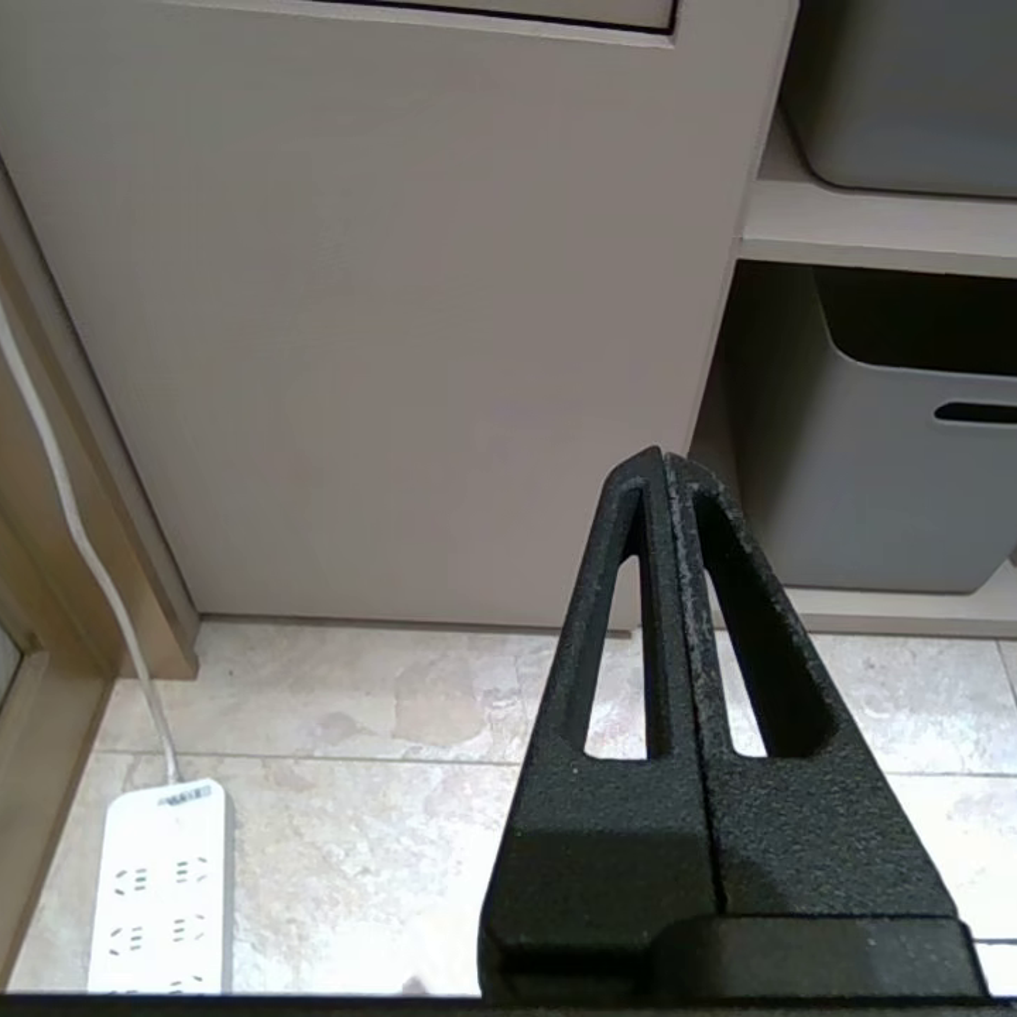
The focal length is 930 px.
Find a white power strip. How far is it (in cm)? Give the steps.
Position in the image: (165, 852)
Edges: (98, 887), (229, 887)
Size in the image = 229 − 98 = 131 px
Real size ≈ 10.1 cm
Distance from the camera = focal length × real size ÷ size in the image = 930 × 10.1 ÷ 131 = 71.7 cm
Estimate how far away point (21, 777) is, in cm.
72.2
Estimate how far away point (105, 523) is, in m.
0.689
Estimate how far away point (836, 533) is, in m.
0.833
